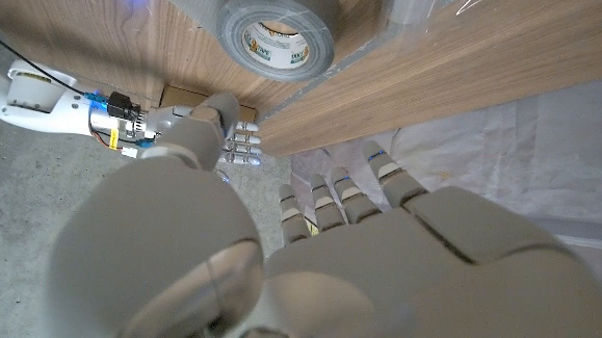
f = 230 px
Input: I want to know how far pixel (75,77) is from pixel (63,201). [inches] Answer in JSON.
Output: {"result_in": 13.3}
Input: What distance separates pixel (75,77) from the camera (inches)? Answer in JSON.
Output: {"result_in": 21.1}
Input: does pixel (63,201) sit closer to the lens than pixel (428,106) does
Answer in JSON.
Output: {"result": false}
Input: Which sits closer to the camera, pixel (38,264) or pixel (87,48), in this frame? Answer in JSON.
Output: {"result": "pixel (87,48)"}
